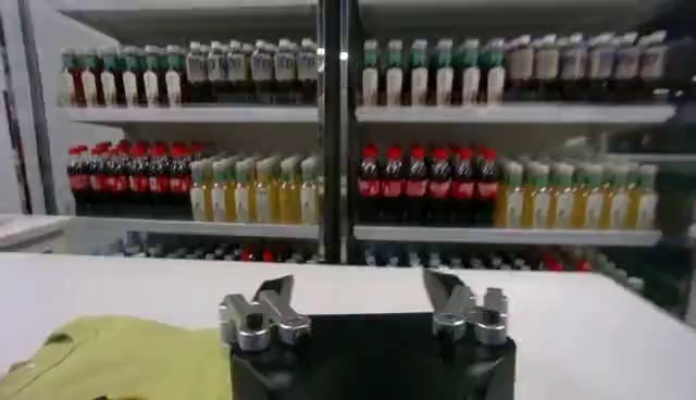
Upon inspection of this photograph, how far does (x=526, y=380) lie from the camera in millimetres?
336

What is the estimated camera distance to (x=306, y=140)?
4.521 ft

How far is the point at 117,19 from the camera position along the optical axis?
121.8 cm

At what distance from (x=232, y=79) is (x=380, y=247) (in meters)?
0.725

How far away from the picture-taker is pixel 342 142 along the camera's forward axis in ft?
3.249

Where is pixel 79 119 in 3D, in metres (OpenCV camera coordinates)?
(-0.884, -0.285, 1.155)

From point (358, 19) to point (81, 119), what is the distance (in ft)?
3.087

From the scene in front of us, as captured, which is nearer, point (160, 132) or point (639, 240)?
point (639, 240)

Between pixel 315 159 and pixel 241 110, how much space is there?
0.267 m

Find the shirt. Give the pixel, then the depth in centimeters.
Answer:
[114, 360], 33.9 centimeters

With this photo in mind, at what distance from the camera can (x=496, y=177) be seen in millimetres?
1063

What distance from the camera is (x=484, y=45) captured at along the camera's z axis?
3.420ft

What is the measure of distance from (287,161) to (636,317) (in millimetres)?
928

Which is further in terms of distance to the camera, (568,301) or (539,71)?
(539,71)

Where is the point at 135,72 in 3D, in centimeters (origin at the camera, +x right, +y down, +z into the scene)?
(-69.1, -42.9, 113.5)

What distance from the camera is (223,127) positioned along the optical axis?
4.567ft

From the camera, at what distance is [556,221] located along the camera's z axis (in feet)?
3.478

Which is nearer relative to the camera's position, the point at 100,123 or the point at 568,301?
the point at 568,301
